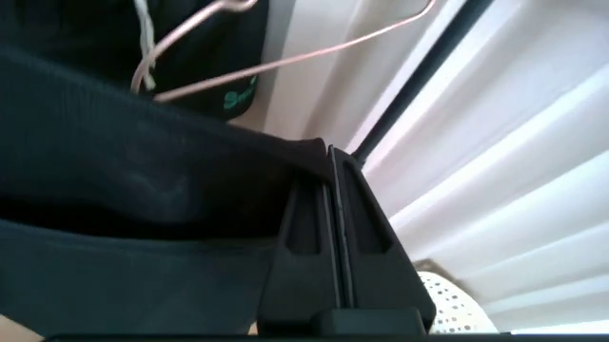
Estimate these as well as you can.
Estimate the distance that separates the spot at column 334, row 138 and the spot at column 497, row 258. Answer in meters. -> 0.691
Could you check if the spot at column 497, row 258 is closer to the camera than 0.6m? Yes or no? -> No.
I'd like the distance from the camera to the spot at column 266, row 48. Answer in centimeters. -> 62.5
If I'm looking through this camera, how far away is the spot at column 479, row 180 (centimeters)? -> 78.5
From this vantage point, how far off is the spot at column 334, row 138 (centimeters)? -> 78.4
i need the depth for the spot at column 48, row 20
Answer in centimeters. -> 35.8
